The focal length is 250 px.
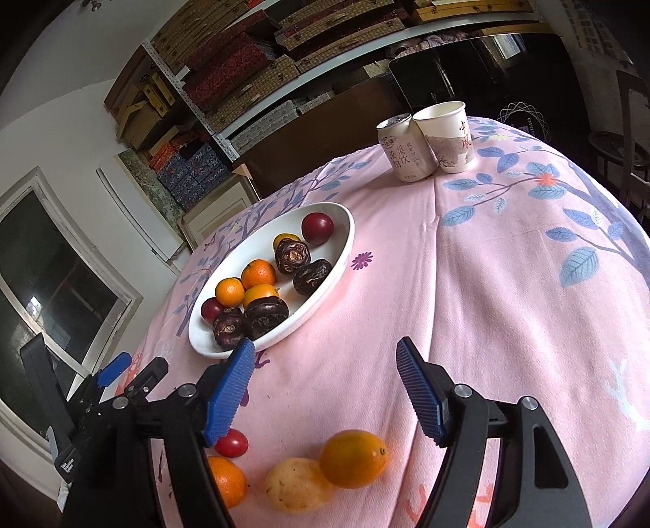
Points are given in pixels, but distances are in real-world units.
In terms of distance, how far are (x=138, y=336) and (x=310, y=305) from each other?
1.392m

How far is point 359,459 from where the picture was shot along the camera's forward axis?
0.102 meters

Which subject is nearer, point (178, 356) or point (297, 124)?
point (178, 356)

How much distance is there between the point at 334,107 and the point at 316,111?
90 millimetres

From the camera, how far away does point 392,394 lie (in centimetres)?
14.9

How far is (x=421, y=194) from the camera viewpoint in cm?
28.8

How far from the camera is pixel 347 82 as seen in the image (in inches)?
36.70

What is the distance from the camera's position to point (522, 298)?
131mm

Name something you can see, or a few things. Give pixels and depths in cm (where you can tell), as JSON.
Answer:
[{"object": "white plate", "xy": [339, 250]}, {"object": "mandarin", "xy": [228, 479], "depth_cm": 12.5}, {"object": "orange kumquat", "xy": [352, 459], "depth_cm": 10.3}, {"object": "paper cup", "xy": [447, 136], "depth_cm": 23.9}, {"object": "small red fruit", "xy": [232, 443], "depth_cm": 15.8}, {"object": "pale yellow fruit", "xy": [297, 483], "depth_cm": 10.5}]

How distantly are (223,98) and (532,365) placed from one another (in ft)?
4.542

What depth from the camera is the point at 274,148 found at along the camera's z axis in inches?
43.85

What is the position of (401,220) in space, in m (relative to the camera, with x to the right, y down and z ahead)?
(0.085, -0.065, 0.274)

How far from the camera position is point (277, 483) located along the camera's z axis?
10.7cm

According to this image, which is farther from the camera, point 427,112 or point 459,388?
point 427,112

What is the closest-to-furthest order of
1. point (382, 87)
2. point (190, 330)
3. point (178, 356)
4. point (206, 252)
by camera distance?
point (190, 330) → point (178, 356) → point (206, 252) → point (382, 87)

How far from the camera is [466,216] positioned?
0.214 metres

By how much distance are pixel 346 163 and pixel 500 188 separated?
14.50 inches

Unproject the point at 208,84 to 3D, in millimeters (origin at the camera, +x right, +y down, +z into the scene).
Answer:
(-558, -905, 813)
